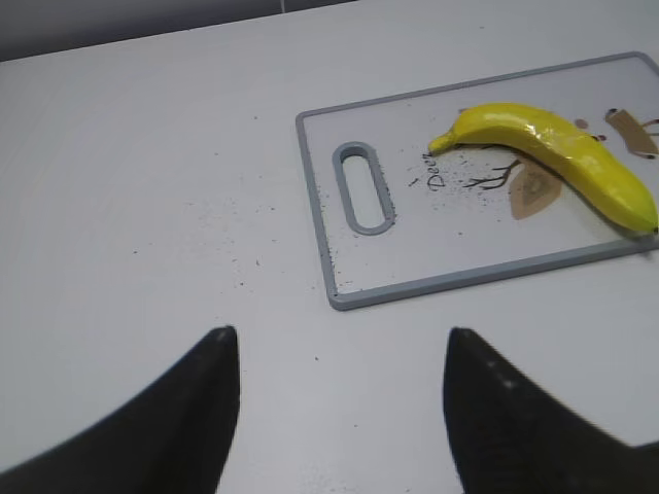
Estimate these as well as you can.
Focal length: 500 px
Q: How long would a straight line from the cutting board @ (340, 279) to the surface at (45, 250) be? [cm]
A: 25.5 cm
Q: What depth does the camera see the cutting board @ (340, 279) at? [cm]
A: 38.4 cm
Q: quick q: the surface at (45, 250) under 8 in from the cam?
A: no
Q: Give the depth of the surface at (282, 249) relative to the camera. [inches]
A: 16.3 in
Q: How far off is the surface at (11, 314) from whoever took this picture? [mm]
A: 396 mm
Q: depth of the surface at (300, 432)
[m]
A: 0.323 m
